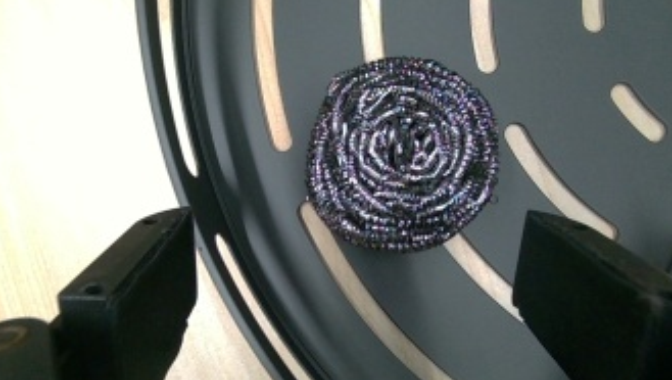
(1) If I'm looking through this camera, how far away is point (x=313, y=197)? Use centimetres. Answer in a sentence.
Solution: That's 13.8 centimetres.
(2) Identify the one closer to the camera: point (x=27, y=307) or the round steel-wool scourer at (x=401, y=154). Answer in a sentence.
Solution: I'd say the round steel-wool scourer at (x=401, y=154).
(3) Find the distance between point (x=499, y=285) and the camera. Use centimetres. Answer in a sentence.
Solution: The depth is 17.0 centimetres.
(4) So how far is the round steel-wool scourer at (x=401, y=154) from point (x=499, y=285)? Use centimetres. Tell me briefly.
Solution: About 7.6 centimetres.
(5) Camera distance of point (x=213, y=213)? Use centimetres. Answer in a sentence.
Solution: It's 16.2 centimetres away.
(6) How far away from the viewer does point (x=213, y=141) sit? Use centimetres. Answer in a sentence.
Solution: I'd estimate 16.6 centimetres.
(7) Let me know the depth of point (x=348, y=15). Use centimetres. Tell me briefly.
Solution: Estimated at 16.8 centimetres.
